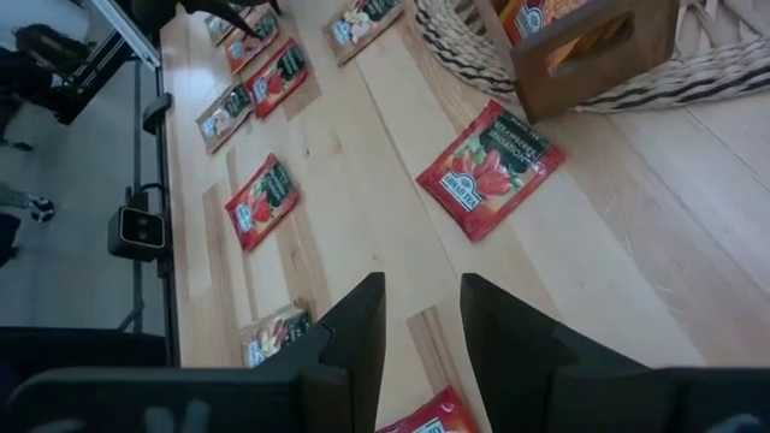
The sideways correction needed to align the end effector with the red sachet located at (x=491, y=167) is 2.2 inches right.
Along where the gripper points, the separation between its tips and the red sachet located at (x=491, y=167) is 5.9 inches.
